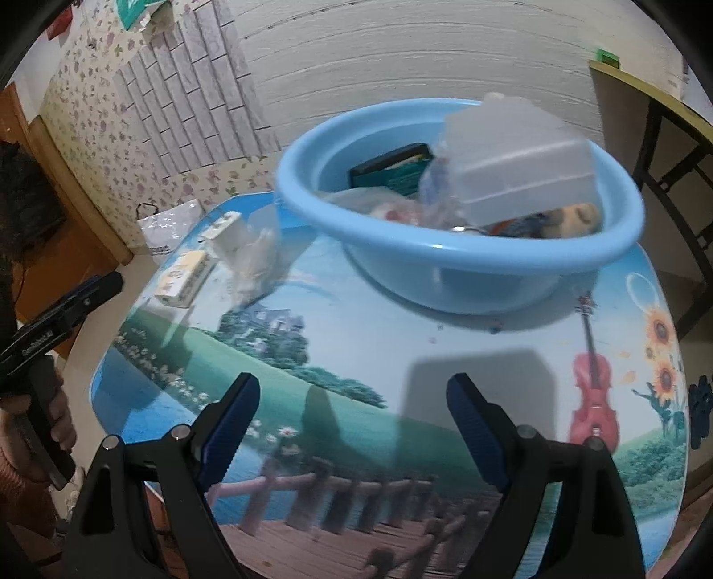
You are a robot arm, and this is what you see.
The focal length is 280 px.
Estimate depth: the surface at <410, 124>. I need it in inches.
9.2 in
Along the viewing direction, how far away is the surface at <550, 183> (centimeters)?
7.4 cm
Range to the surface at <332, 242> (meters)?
0.246 m
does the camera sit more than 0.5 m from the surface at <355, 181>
Nope
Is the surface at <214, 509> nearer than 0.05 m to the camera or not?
Nope
